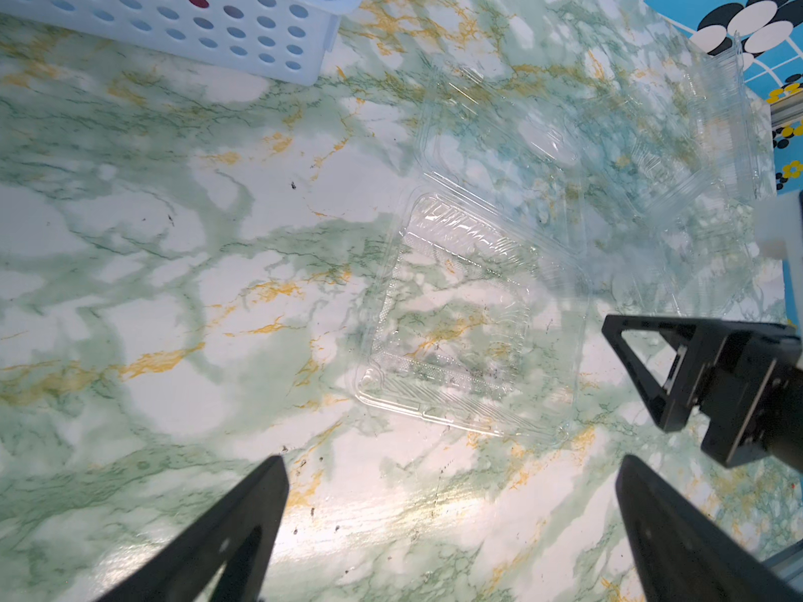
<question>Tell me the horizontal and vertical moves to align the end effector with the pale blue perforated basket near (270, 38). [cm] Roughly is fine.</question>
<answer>10 left and 12 up</answer>
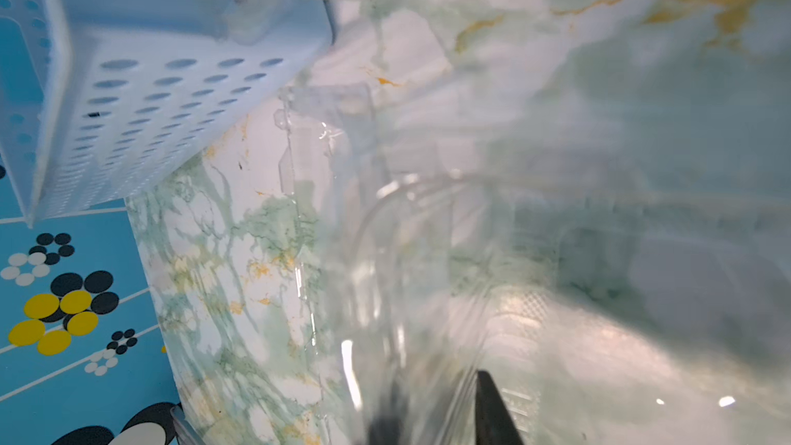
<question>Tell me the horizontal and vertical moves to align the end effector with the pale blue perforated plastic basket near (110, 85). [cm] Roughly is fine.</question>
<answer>10 left and 7 up</answer>
